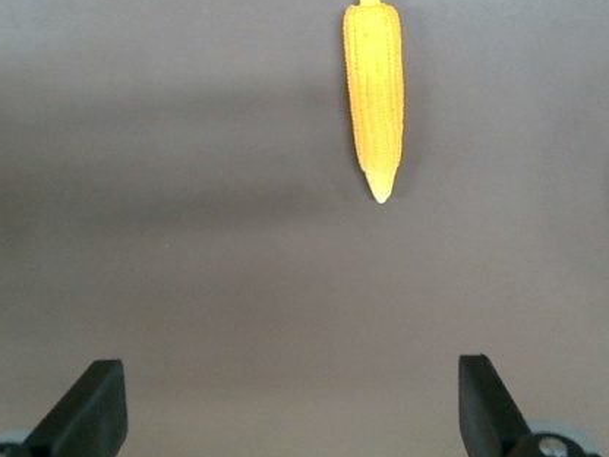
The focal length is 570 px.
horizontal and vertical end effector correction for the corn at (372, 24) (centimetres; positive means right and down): (4.9, -13.6)
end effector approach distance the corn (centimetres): 33.9
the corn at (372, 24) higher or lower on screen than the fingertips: higher
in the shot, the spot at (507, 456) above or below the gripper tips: below
